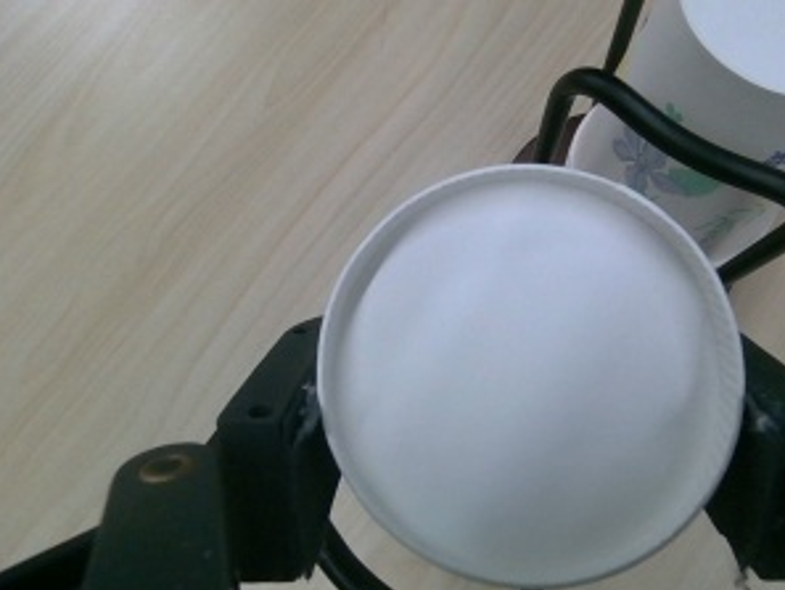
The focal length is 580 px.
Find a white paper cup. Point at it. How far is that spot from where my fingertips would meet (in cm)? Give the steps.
Where the fingertips would meet: pixel (501, 355), depth ≈ 11.4 cm
White paper cup: pixel (532, 363), depth ≈ 7.9 cm
Forward = object depth - fingertip depth = 7.9 - 11.4 = -3.5 cm
Right of the fingertips ≈ 0.1 cm
Down from the fingertips ≈ -0.1 cm
Distance = sqrt(forward^2 + right^2 + down^2) = sqrt((-3.5)^2 + 0.1^2 + (-0.1)^2) = 3.5 cm
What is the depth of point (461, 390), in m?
0.08
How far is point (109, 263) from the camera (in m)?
0.26
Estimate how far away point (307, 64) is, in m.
0.28
